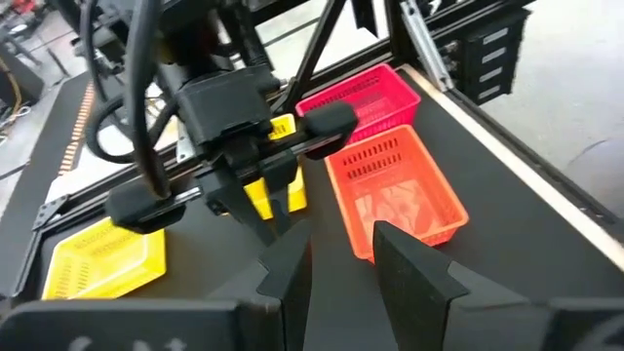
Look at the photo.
depth of the orange basket at 395,190
I need it in mm.
401 millimetres.
Report the depth value at the point at 599,243. I need it in mm.
290 millimetres.
Could you check if the point at 87,100 is closer to the camera than 5000 millimetres?
Yes.
